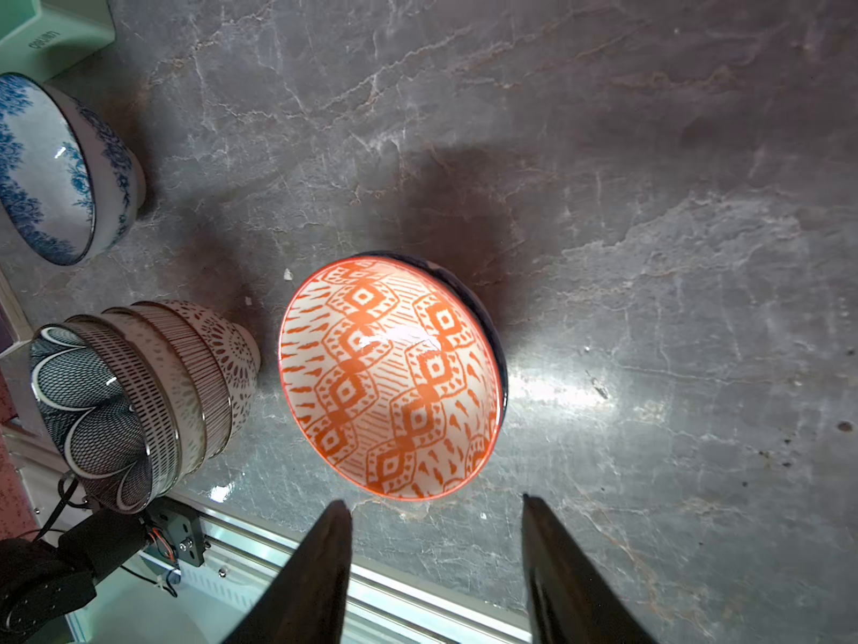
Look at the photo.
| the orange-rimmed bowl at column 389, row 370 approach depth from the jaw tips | 0.12 m |
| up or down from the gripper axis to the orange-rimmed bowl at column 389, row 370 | Down |
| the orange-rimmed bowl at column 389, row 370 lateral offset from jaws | Left 0.03 m |
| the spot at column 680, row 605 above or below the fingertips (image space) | Below |
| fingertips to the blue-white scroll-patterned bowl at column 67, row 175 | Left 0.30 m; up 0.05 m; forward 0.25 m |
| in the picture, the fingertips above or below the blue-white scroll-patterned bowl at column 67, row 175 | Below |
